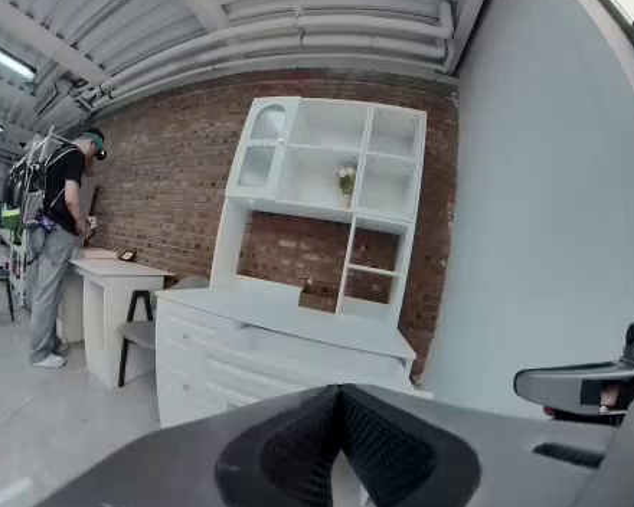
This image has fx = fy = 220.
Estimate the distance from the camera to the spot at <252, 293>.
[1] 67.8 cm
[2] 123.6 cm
[2]
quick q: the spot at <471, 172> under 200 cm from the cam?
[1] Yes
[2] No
[1]
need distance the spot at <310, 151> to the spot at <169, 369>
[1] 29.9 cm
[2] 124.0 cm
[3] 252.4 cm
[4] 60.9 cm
[2]
